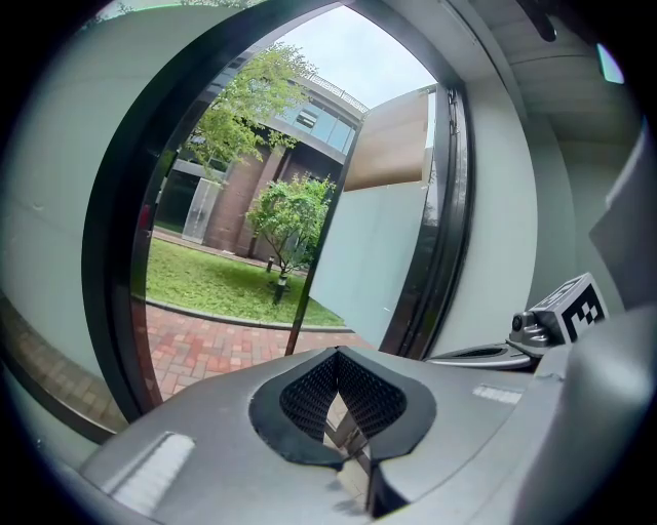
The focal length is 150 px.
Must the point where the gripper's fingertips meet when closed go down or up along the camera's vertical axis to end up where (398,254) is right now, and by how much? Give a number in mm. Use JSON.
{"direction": "up", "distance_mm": 88}

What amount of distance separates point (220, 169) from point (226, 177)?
477 mm

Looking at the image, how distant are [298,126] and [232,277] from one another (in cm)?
674.5

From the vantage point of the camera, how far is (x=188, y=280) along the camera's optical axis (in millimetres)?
2078

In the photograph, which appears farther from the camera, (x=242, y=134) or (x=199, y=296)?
(x=242, y=134)

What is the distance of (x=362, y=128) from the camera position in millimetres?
1007

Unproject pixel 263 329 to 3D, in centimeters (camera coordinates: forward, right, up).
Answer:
(176.3, -83.4, -84.2)

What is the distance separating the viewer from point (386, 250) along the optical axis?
2.323ft

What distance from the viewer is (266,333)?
67.20 inches

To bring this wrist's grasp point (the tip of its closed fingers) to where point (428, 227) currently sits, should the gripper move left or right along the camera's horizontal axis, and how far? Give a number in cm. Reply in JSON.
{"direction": "right", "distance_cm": 40.4}

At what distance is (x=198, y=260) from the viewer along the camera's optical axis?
3.168 metres

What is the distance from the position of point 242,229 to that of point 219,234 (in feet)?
3.338

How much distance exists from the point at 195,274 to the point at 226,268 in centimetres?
109.9

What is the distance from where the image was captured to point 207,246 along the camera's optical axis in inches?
205.15

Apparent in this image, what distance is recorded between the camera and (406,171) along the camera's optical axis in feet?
2.264

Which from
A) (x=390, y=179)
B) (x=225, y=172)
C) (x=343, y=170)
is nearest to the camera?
(x=390, y=179)

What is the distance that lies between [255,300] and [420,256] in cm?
253.2

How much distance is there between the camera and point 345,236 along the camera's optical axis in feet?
3.084

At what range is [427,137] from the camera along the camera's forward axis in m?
0.608

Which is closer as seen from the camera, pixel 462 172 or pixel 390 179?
pixel 462 172

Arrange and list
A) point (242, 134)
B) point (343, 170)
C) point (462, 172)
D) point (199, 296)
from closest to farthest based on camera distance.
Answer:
1. point (462, 172)
2. point (343, 170)
3. point (199, 296)
4. point (242, 134)

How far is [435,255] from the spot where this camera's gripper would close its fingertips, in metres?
0.610

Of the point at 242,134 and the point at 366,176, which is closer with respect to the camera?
the point at 366,176

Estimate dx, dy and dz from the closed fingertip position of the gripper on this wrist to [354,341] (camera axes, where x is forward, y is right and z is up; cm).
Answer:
(206.3, 36.2, -114.8)

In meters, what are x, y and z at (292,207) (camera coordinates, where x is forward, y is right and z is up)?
(3.042, -0.782, 1.132)

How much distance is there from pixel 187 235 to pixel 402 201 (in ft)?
24.295

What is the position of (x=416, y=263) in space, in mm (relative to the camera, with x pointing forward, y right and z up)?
(595, 357, -2)
